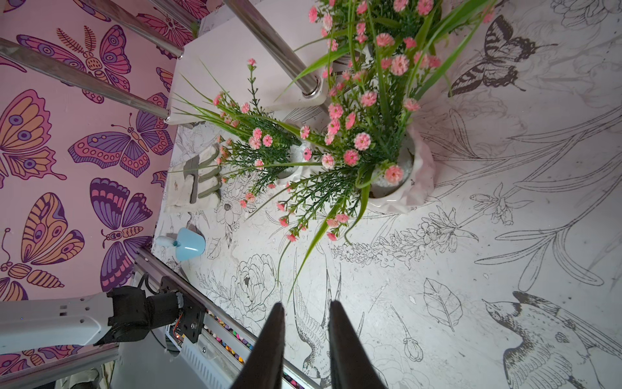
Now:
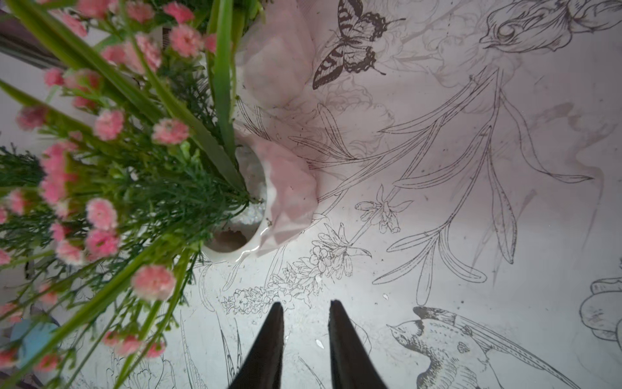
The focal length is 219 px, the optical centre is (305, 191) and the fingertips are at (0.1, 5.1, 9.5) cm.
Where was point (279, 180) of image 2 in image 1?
[423, 156]
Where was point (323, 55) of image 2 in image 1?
[464, 70]
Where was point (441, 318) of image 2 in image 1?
[542, 307]
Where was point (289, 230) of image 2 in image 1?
[415, 198]
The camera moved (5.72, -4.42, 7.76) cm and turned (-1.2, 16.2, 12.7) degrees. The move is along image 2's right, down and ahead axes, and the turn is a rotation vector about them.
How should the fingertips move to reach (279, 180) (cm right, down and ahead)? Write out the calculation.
Same point in image 1: (423, 156)
Lens distortion: small
Corrected for the turn = (423, 156) rotated by (1.2, -16.2, -12.7) degrees = (343, 138)
Parallax in x = 343 − 279 = 64 px
Pixels from centre = 343 − 305 = 38 px
Depth = (focal length × move right − pixels from centre × move ahead) ÷ parallax = (219 × 5.72 − 38 × 7.76) ÷ 64 = (1252.68 − 294.88) ÷ 64 = 957.8 ÷ 64 = 15.0 cm
Right of the camera = (x − centre x) × depth ÷ focal length = (279 − 305) × 15.0 ÷ 219 = -1.8 cm
Down from the camera = (y − centre y) × depth ÷ focal length = (180 − 191) × 15.0 ÷ 219 = -0.8 cm
Offset = (right, down, depth) − fingertips = (-1.8, -0.8, 15.0) − (0.1, 5.1, 9.5) = (-1.9, -5.9, 5.5) cm
Between the fingers? no
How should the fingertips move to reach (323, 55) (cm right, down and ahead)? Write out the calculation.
Same point in image 1: (464, 70)
Lens distortion: small
Corrected for the turn = (464, 70) rotated by (1.2, -16.2, -12.7) degrees = (360, 58)
Parallax in x = 360 − 323 = 37 px
Pixels from centre = 360 − 305 = 55 px
Depth = (focal length × move right − pixels from centre × move ahead) ÷ parallax = (219 × 5.72 − 55 × 7.76) ÷ 37 = (1252.68 − 426.8) ÷ 37 = 825.88 ÷ 37 = 22.3 cm
Right of the camera ≈ 1.9 cm
Down from the camera ≈ -12.9 cm
Offset = (right, down, depth) − fingertips = (1.9, -12.9, 22.3) − (0.1, 5.1, 9.5) = (1.8, -18.0, 12.8) cm
Between the fingers? no
